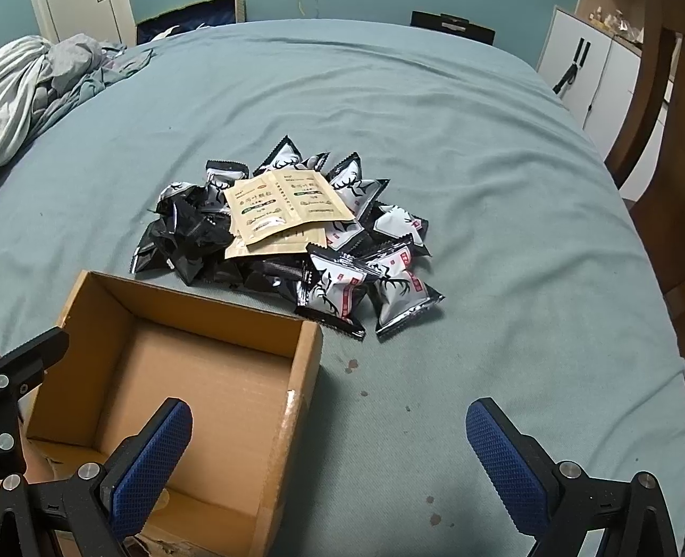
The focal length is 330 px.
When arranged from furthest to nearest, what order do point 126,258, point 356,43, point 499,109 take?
point 356,43, point 499,109, point 126,258

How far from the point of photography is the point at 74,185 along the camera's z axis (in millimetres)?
333

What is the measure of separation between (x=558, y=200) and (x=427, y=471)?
346 millimetres

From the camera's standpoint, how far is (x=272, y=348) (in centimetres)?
21.8

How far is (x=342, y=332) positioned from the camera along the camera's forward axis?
244 millimetres

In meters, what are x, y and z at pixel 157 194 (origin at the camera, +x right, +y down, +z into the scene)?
(-0.203, -0.097, 0.315)

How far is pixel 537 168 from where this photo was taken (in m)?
0.367

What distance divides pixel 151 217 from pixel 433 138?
0.344 m

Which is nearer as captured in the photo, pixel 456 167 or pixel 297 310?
pixel 297 310

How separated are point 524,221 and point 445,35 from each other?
0.743 m

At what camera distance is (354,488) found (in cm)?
18.3

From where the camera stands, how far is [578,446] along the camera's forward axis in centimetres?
18.9

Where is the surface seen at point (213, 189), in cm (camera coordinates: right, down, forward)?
(-11.9, -8.5, 28.3)

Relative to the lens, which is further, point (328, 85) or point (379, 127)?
point (328, 85)

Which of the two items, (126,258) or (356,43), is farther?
(356,43)

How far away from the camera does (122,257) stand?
0.271 m

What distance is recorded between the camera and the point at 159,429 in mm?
79

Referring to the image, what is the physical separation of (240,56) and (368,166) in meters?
0.468

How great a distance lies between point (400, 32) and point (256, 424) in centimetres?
90.6

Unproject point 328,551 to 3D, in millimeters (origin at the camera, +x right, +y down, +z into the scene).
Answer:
(-7, 175, 158)

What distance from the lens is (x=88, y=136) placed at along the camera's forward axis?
405 millimetres

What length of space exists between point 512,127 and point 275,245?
416 millimetres

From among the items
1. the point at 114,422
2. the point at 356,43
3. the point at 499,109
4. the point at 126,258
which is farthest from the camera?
the point at 356,43
